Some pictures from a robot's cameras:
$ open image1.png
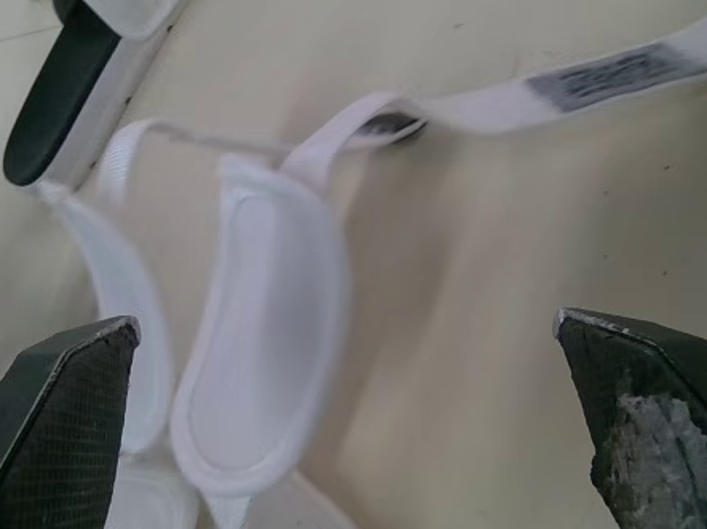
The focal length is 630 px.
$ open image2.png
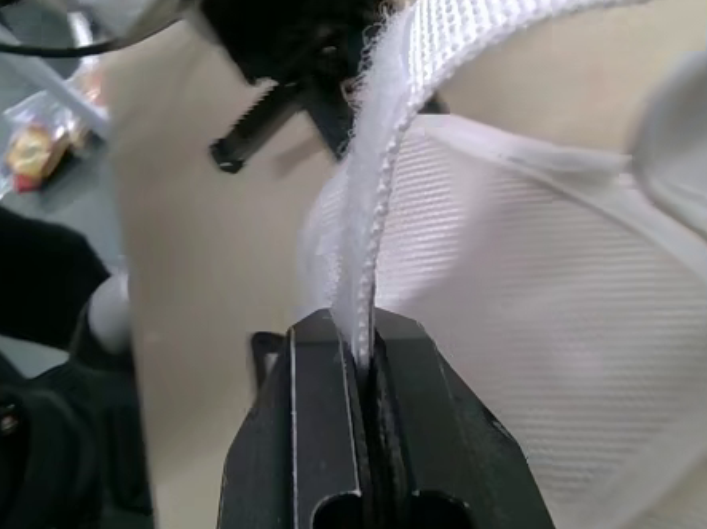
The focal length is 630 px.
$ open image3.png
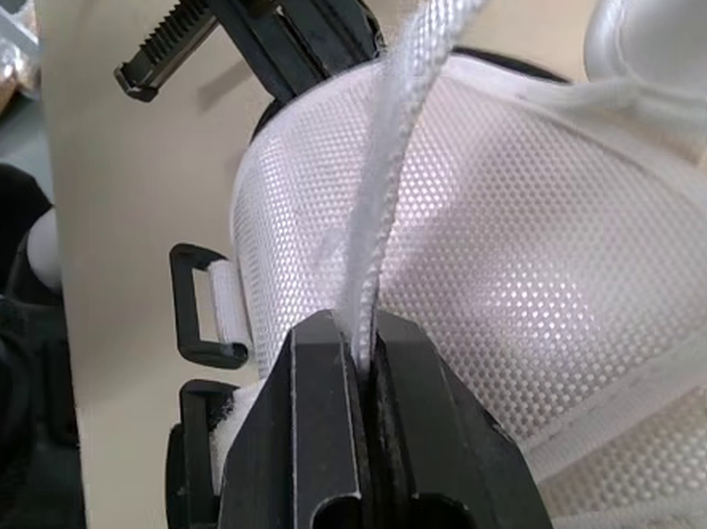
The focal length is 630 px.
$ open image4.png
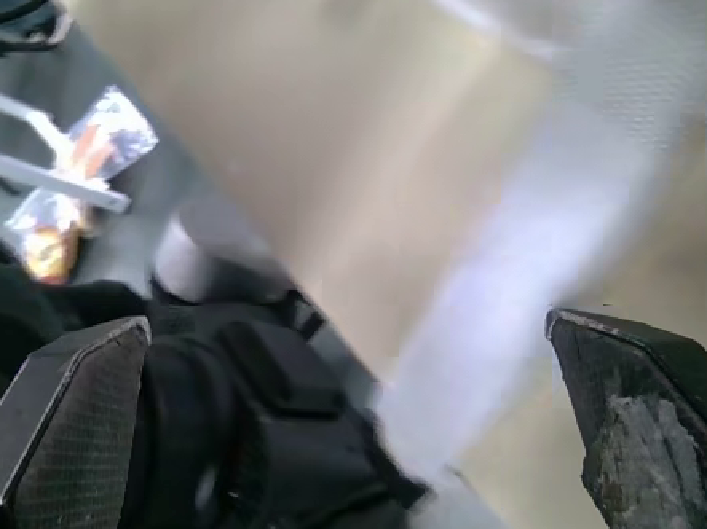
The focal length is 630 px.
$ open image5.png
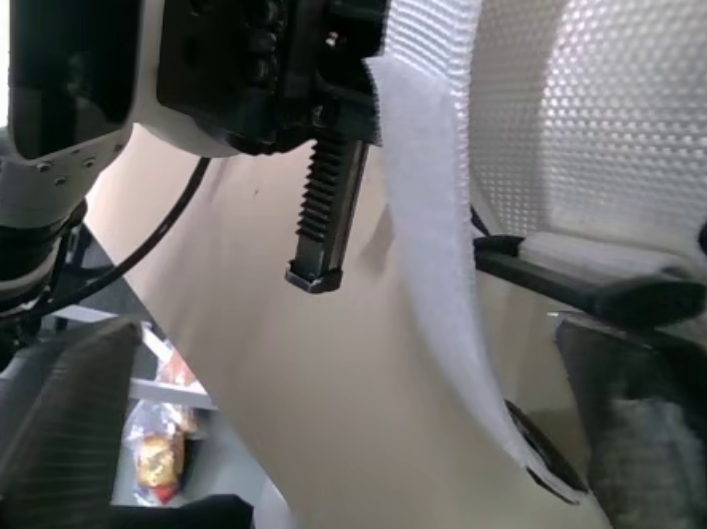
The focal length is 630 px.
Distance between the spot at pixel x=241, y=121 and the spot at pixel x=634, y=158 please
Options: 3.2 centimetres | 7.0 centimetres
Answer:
7.0 centimetres
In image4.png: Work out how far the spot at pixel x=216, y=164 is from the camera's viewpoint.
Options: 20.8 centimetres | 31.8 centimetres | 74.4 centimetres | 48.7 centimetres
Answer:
20.8 centimetres
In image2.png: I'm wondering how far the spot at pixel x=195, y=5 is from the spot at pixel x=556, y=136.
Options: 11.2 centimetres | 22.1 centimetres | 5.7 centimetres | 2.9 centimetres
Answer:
11.2 centimetres
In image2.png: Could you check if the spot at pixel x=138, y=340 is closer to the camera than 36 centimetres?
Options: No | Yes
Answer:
Yes
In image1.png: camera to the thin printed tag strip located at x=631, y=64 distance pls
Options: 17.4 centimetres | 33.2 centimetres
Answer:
17.4 centimetres
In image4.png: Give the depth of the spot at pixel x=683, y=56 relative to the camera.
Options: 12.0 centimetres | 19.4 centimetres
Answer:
12.0 centimetres
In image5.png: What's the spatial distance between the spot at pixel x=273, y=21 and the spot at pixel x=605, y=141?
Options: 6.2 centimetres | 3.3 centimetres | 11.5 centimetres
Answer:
6.2 centimetres
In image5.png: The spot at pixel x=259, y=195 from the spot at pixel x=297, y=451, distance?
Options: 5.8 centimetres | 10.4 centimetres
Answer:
10.4 centimetres
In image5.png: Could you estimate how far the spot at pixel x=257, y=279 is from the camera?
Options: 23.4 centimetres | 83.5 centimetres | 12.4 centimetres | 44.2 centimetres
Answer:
23.4 centimetres
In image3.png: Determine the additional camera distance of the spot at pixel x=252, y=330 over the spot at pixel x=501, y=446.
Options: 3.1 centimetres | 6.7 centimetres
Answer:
6.7 centimetres
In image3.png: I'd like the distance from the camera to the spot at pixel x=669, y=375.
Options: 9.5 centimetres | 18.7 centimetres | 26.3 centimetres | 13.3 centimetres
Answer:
9.5 centimetres
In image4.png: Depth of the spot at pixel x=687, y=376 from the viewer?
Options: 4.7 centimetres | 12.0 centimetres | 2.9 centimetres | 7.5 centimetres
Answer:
7.5 centimetres
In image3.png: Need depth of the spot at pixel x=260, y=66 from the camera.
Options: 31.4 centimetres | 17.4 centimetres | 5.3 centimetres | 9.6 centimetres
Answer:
17.4 centimetres
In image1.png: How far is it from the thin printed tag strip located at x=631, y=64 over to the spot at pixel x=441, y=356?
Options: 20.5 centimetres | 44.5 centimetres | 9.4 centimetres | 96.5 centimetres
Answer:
9.4 centimetres
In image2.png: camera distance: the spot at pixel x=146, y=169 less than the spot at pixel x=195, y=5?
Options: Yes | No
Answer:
No
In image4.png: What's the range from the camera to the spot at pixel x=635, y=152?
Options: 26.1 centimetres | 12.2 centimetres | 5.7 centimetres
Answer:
12.2 centimetres
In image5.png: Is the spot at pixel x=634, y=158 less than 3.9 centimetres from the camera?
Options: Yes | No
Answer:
No
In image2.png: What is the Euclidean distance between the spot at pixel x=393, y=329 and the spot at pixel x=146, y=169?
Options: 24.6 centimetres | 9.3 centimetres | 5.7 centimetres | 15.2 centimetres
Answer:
24.6 centimetres
